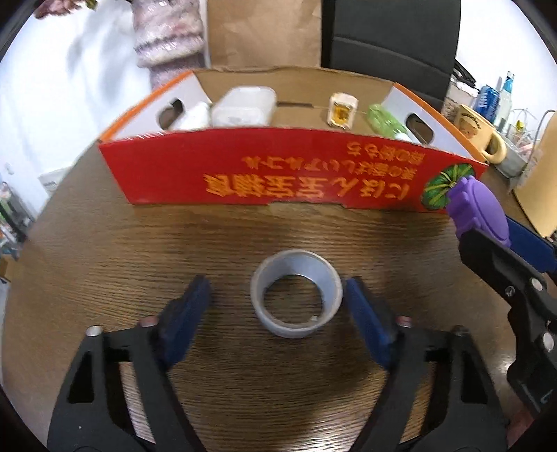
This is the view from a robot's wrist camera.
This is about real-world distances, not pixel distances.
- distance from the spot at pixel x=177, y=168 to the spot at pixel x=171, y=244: 5.4 cm
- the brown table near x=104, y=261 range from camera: 12.8 cm
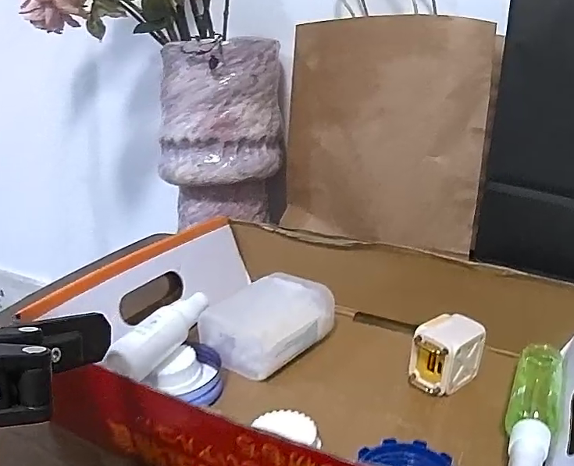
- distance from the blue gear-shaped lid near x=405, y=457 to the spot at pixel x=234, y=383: 13.5 cm
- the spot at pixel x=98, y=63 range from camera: 67.7 cm
